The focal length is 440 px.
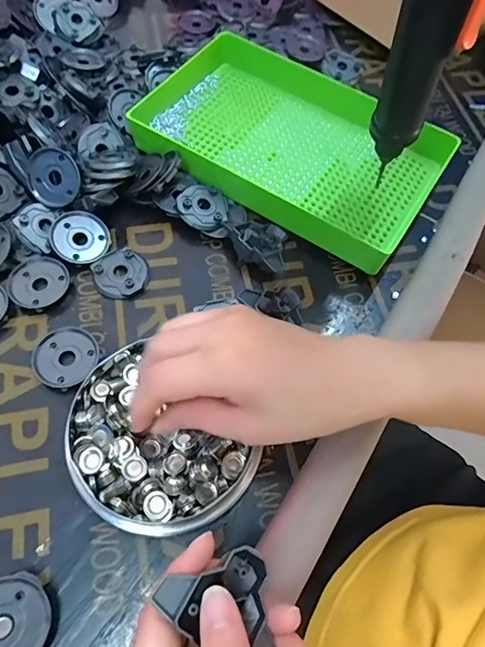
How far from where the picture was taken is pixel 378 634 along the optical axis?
0.964 feet

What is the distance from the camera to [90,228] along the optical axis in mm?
345

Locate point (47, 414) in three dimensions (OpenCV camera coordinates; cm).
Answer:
(-12.6, 5.9, 28.7)

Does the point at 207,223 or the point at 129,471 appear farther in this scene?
the point at 207,223

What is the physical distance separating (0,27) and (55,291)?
0.265m

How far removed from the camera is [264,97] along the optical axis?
43.0 centimetres

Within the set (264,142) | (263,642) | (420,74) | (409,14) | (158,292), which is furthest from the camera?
(264,142)

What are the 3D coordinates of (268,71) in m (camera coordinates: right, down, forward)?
(0.025, -0.242, 0.424)

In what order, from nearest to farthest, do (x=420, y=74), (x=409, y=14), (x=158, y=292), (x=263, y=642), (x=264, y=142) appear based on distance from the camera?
(x=263, y=642) < (x=409, y=14) < (x=420, y=74) < (x=158, y=292) < (x=264, y=142)

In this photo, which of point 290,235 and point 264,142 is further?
point 264,142

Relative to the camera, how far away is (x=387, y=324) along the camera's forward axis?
1.092 feet

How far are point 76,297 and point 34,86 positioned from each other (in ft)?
0.660

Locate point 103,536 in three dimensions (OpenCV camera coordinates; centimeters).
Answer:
(-8.1, 12.4, 25.8)

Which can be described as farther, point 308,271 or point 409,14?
point 308,271

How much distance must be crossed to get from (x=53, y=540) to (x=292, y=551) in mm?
138

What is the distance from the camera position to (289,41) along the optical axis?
482 millimetres

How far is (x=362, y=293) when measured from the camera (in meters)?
0.346

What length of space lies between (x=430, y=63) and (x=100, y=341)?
0.271 metres

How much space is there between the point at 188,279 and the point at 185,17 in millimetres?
344

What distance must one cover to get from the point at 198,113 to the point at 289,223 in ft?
0.500

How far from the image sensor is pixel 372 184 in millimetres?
378

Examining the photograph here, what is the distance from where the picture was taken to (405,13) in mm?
241

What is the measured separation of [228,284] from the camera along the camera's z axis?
34.1 centimetres
